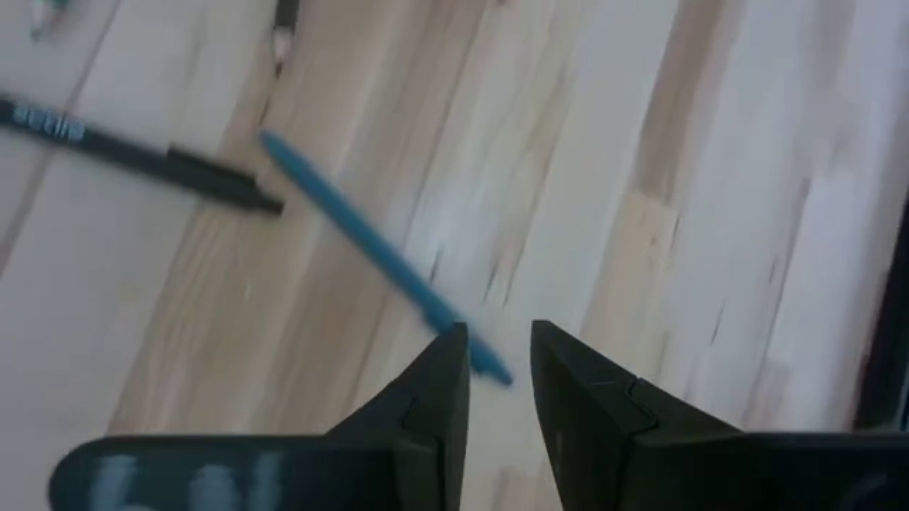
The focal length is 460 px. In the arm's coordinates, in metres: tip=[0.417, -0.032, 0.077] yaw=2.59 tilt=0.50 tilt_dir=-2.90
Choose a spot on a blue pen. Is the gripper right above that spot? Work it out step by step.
Blue pen: pixel (441, 317)
Spot straight below the gripper: (408, 299)
Error right in the image ≈ 0.014 m
Error up in the image ≈ -0.008 m
Image right, in the arm's axes = (cos(yaw), sin(yaw)) = (cos(2.59), sin(2.59)) = (-0.852, 0.524)
Image up, in the arm's axes = (-sin(yaw), cos(yaw)) = (-0.524, -0.852)
Move = error right × image right + error up × image up = 0.014 × (-0.852, 0.524) + (-0.008) × (-0.524, -0.852) = (-0.008, 0.014) m
Target = tip + move = (0.417, -0.032) + (-0.008, 0.014) = (0.409, -0.018) m
Distance to move = √((-0.008)² + 0.014²) = 0.016 m
Lined up (within 0.02 m)? 0.016 < 0.02, so yes
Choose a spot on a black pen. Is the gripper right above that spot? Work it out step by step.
Black pen: pixel (178, 168)
Spot straight below the gripper: (408, 299)
Error right in the image ≈ -0.083 m
Error up in the image ≈ 0.049 m
Image right, in the arm's axes = (cos(yaw), sin(yaw)) = (cos(2.59), sin(2.59)) = (-0.852, 0.524)
Image up, in the arm's axes = (-sin(yaw), cos(yaw)) = (-0.524, -0.852)
Move = error right × image right + error up × image up = -0.083 × (-0.852, 0.524) + 0.049 × (-0.524, -0.852) = (0.045, -0.085) m
Target = tip + move = (0.417, -0.032) + (0.045, -0.085) = (0.462, -0.117) m
Distance to move = √(0.045² + (-0.085)²) = 0.096 m
Lined up (within 0.02 m)? 0.096 ≥ 0.02, so no
